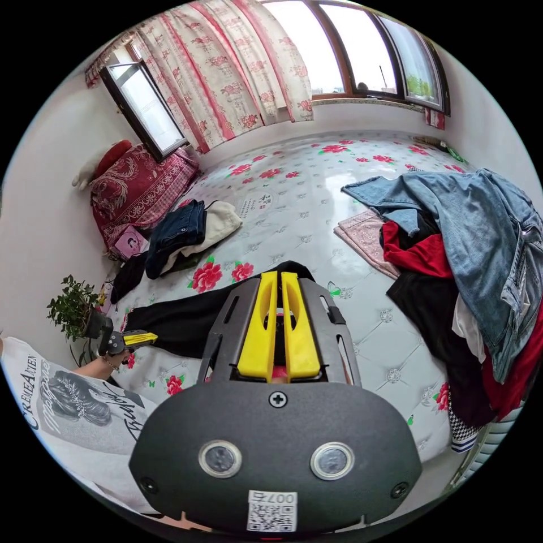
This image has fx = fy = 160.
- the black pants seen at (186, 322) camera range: 516 millimetres.
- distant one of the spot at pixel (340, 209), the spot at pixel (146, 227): The spot at pixel (146, 227).
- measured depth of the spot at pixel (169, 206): 1195 millimetres.
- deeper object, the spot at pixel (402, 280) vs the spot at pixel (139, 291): The spot at pixel (139, 291).
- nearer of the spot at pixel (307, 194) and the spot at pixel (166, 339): The spot at pixel (166, 339).
